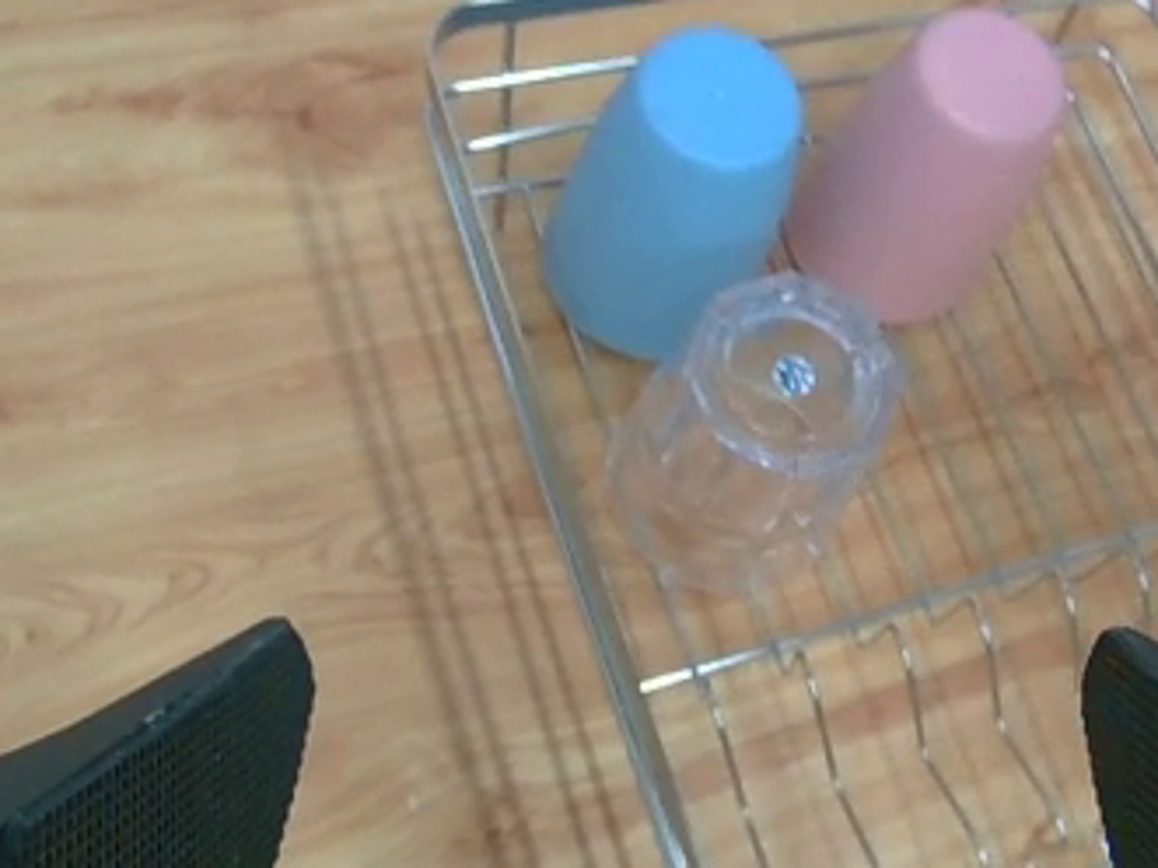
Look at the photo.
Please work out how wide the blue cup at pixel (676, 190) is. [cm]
6.6 centimetres or so.

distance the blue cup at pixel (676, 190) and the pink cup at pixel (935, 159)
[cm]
Just about 9.1 centimetres.

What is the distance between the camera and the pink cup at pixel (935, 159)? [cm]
The pink cup at pixel (935, 159) sits about 44.4 centimetres away.

